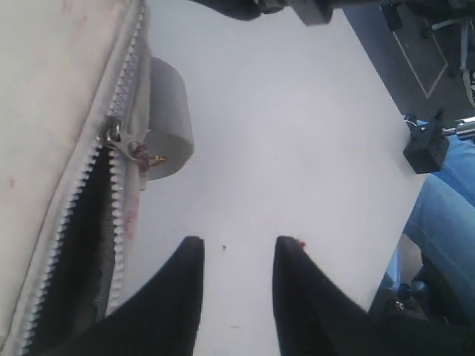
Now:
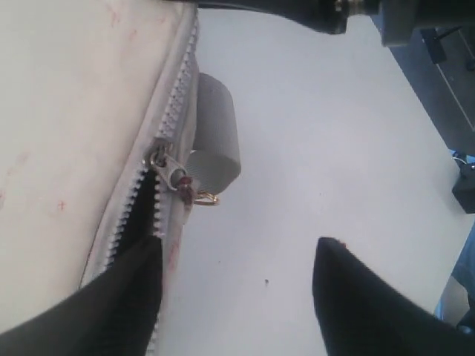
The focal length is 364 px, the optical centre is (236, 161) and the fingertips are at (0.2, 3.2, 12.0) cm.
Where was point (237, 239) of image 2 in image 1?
[192, 207]
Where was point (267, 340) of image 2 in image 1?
[226, 304]
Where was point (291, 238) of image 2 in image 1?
[247, 204]
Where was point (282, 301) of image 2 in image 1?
[240, 266]
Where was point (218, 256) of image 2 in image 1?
[174, 224]
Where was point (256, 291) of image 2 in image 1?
[213, 257]
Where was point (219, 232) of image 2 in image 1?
[174, 201]
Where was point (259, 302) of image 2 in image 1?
[217, 267]
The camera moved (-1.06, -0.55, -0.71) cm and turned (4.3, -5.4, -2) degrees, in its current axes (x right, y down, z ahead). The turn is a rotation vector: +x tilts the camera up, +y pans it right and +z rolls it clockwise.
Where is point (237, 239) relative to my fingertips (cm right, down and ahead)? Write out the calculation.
In image 1: (192, 207)
Lens distortion: small
With the camera's turn undone = (192, 207) rotated by (-4.3, 5.4, 2) degrees = (224, 234)
Shift in x = 224 - 237 = -13 px
Pixels from centre = 224 - 236 = -12 px
Depth = (focal length × move right - pixels from centre × move ahead) / shift = (364 × (-1.06) - (-12) × (-0.71)) / (-13) = (-385.84 - 8.52) / (-13) = -394.36 / (-13) = 30.3 cm
Right of the camera = (x - centre x) × depth / focal length = (237 - 236) × 30.3 / 364 = 0.1 cm
Down from the camera = (y - centre y) × depth / focal length = (239 - 161) × 30.3 / 364 = 6.5 cm
Offset = (right, down, depth) - fingertips = (0.1, 6.5, 30.3) - (0.2, 3.2, 12.0) = (-0.1, 3.3, 18.3) cm
Between the fingers? no
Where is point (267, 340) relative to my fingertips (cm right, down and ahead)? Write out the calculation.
In image 1: (226, 304)
Lens distortion: small
With the camera's turn undone = (226, 304) rotated by (-4.3, 5.4, 2) degrees = (255, 337)
Shift in x = 255 - 267 = -12 px
Pixels from centre = 255 - 236 = 19 px
Depth = (focal length × move right - pixels from centre × move ahead) / shift = (364 × (-1.06) - 19 × (-0.71)) / (-12) = (-385.84 - (-13.49)) / (-12) = -372.35 / (-12) = 31.0 cm
Right of the camera ≈ 2.6 cm
Down from the camera ≈ 15.0 cm
Offset = (right, down, depth) - fingertips = (2.6, 15.0, 31.0) - (0.2, 3.2, 12.0) = (2.4, 11.8, 19.0) cm
Between the fingers? no
